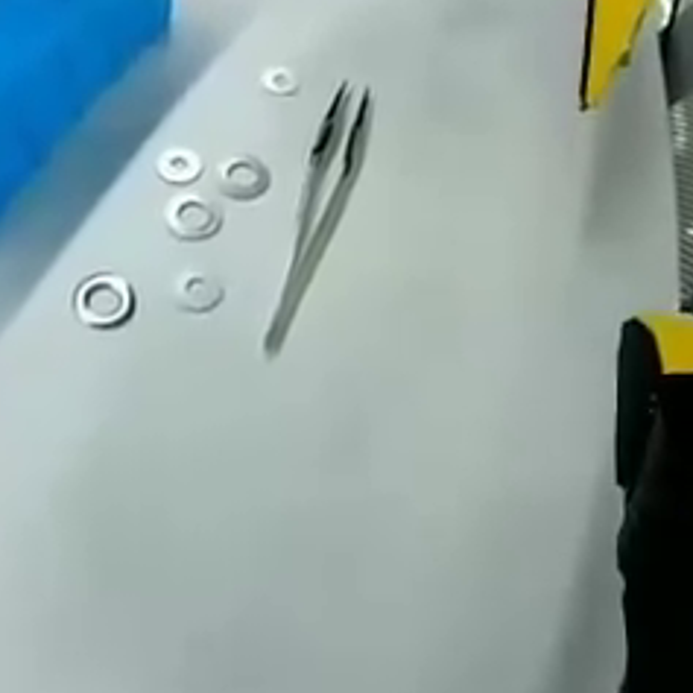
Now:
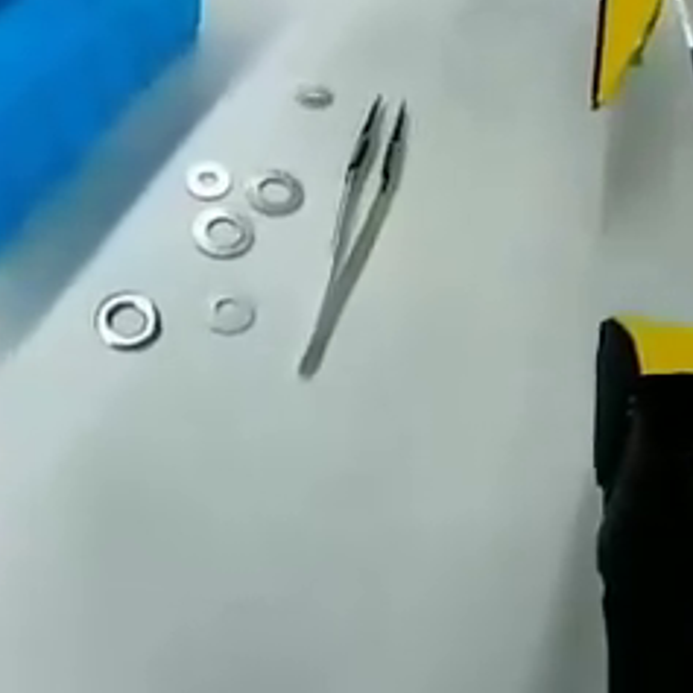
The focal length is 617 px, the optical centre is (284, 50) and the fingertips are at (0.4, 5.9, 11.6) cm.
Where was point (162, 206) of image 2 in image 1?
[134, 190]
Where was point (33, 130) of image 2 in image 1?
[12, 123]
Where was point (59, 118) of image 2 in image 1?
[36, 111]
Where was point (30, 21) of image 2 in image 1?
[8, 17]
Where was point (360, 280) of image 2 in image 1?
[324, 260]
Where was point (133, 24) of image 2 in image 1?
[106, 19]
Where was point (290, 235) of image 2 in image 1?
[257, 217]
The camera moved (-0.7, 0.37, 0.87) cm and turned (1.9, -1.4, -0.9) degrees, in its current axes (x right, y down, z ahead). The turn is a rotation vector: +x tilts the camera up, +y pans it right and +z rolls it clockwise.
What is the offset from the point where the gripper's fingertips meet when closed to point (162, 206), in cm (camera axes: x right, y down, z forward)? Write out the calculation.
Same point in image 1: (134, 190)
Lens distortion: small
Corrected for the turn = (134, 190) rotated by (-1.9, 1.4, 0.9) degrees = (146, 209)
Shift in x = 146 - 162 = -16 px
Pixels from centre = 146 - 284 = -138 px
Depth = (focal length * move right - pixels from centre * move ahead) / shift = (617 * (-0.7) - (-138) * 0.87) / (-16) = (-431.9 - (-120.06)) / (-16) = -311.84 / (-16) = 19.5 cm
Right of the camera ~ -4.0 cm
Down from the camera ~ 5.1 cm
From the fingertips = (right, down, depth) - fingertips = (-4.0, 5.1, 19.5) - (0.4, 5.9, 11.6) = (-4.4, -0.8, 7.9) cm
Is that point where the fingertips would close? no
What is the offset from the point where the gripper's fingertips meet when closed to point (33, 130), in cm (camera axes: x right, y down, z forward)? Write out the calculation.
Same point in image 1: (12, 123)
Lens distortion: too large to triangulate
Depth ~ 17.8 cm
Right of the camera ~ -7.7 cm
Down from the camera ~ 2.5 cm
From the fingertips = (right, down, depth) - fingertips = (-7.7, 2.5, 17.8) - (0.4, 5.9, 11.6) = (-8.1, -3.4, 6.2) cm
Is that point where the fingertips would close? no
